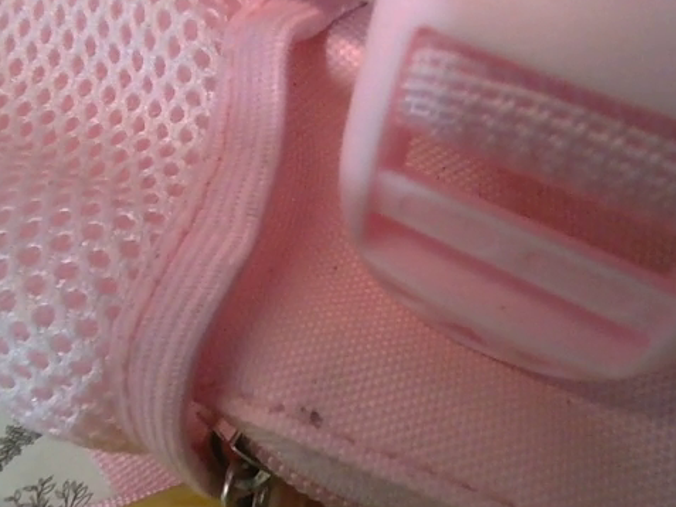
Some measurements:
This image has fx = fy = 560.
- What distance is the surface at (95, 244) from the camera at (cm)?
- About 5.9 cm.
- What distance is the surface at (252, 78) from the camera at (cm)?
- About 6.4 cm.
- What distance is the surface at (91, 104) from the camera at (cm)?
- About 7.1 cm.
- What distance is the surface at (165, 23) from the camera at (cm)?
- About 7.0 cm.
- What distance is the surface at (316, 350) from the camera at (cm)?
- About 6.2 cm.
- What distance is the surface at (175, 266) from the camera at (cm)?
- About 5.9 cm.
